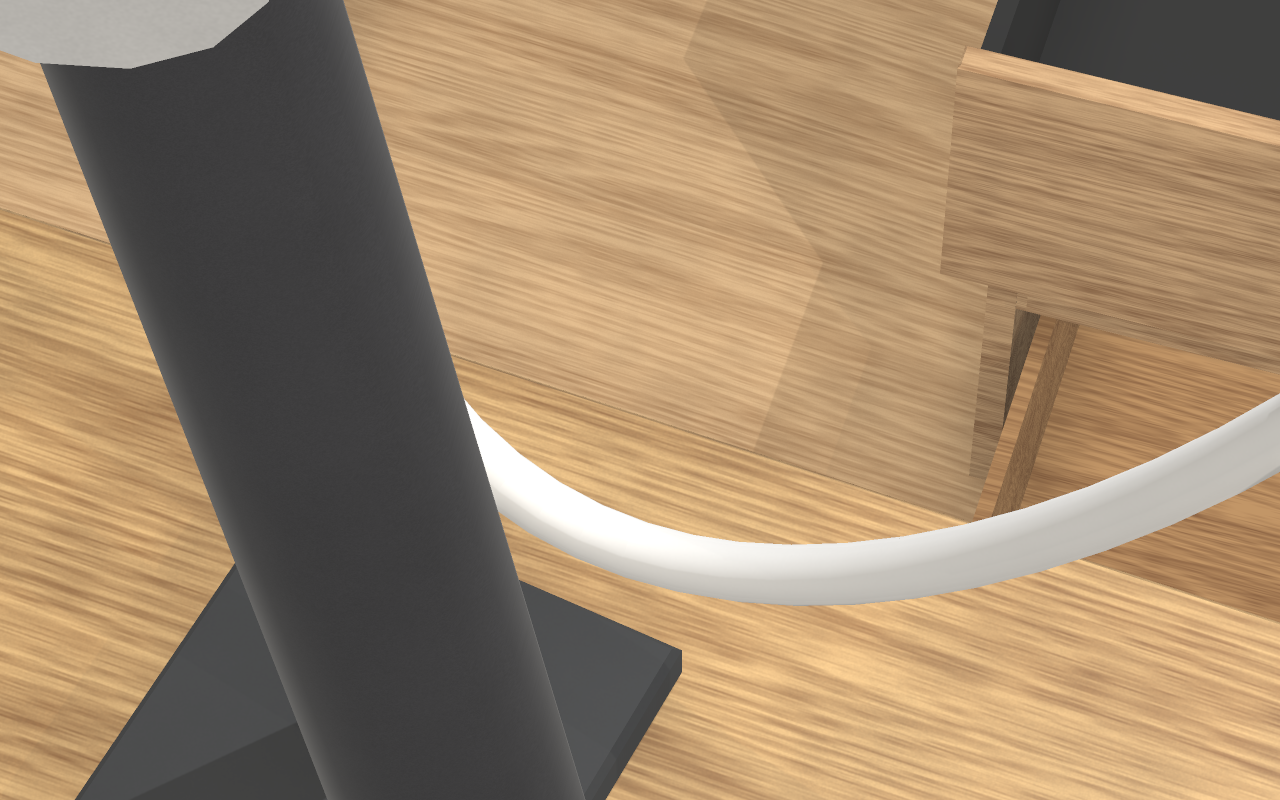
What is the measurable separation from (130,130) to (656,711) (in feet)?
1.934

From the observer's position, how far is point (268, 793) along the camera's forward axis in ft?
3.854

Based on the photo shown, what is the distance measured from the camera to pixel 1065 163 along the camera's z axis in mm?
1759

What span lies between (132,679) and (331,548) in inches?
20.18

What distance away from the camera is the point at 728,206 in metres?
2.442

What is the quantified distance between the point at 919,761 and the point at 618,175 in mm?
1278

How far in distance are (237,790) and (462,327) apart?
1.229m

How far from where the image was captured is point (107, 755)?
118.2cm

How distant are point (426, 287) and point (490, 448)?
0.363m

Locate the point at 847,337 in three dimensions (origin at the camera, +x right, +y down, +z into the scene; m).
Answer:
(0.108, -0.033, 2.392)

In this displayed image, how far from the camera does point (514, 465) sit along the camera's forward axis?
41.51 inches

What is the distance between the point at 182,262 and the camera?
653 mm

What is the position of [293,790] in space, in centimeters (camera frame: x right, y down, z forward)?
(-8.9, 10.0, 117.5)

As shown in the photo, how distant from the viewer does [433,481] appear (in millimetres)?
710

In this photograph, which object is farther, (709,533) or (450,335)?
(450,335)

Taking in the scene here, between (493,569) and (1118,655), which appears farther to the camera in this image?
(1118,655)

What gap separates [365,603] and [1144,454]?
1632 millimetres

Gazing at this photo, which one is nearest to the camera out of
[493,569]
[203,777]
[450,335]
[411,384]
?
[411,384]

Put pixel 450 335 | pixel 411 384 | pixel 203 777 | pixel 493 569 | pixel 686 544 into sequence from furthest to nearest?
pixel 450 335
pixel 203 777
pixel 686 544
pixel 493 569
pixel 411 384

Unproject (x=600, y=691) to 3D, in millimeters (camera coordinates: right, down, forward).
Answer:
(-10, 76, 1192)

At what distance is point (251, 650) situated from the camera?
47.24 inches

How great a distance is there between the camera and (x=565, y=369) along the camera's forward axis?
2380mm

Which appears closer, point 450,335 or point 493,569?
point 493,569
